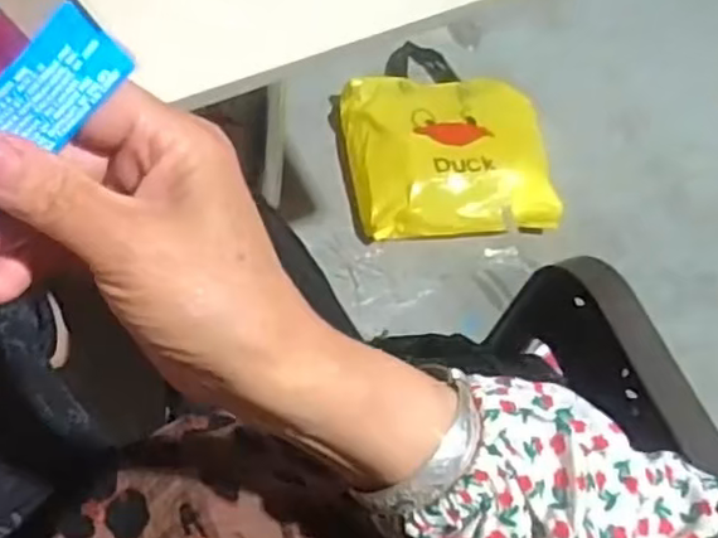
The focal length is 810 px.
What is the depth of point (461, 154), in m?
1.31
